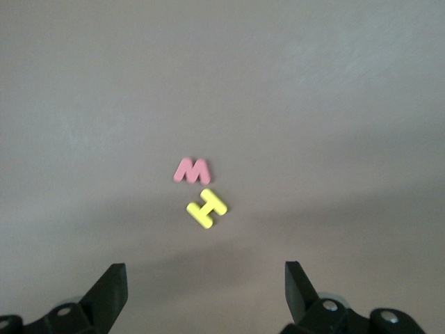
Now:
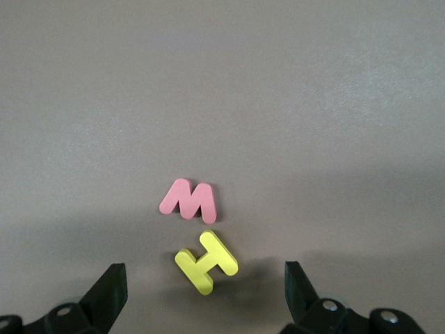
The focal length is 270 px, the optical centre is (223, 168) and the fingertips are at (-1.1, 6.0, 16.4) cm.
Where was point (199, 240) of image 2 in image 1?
[200, 196]
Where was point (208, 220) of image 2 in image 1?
[205, 182]
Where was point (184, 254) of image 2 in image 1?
[192, 205]
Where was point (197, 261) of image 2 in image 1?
[200, 209]
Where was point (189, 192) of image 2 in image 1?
[191, 166]
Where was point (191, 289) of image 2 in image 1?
[198, 227]
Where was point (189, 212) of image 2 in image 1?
[192, 179]
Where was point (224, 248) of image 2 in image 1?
[216, 199]
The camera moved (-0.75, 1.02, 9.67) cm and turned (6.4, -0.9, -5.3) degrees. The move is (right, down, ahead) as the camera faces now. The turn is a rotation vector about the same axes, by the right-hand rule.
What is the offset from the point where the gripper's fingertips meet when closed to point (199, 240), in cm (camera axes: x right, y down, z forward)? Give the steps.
Match in image 1: (200, 196)
Lens distortion: small
Corrected for the turn = (200, 196) rotated by (-6.4, 0.9, 5.3) degrees = (200, 225)
Disparity in y = 225 − 240 = -15 px
Pixels from centre = 225 − 168 = 57 px
Depth = (focal length × move down − pixels from centre × move ahead) ÷ disparity = (270 × 1.02 − 57 × 9.67) ÷ (-15) = (275.4 − 551.19) ÷ (-15) = -275.79 ÷ (-15) = 18.4 cm
Right of the camera = (x − centre x) × depth ÷ focal length = (199 − 223) × 18.4 ÷ 270 = -1.6 cm
Down from the camera = (y − centre y) × depth ÷ focal length = (240 − 168) × 18.4 ÷ 270 = 4.9 cm
Offset = (right, down, depth) − fingertips = (-1.6, 4.9, 18.4) − (-1.1, 6.0, 16.4) = (-0.5, -1.1, 2.0) cm
Between the fingers? no
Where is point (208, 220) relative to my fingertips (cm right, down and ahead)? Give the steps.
Match in image 1: (205, 182)
Lens distortion: small
Corrected for the turn = (205, 182) rotated by (-6.4, 0.9, 5.3) degrees = (206, 211)
Disparity in y = 211 − 220 = -9 px, too small to triangulate
Estimated depth ≈ 16.6 cm
Right of the camera = (x − centre x) × depth ÷ focal length = (208 − 223) × 16.6 ÷ 270 = -0.9 cm
Down from the camera = (y − centre y) × depth ÷ focal length = (220 − 168) × 16.6 ÷ 270 = 3.2 cm
Offset = (right, down, depth) − fingertips = (-0.9, 3.2, 16.6) − (-1.1, 6.0, 16.4) = (0.2, -2.8, 0.2) cm
Between the fingers? no
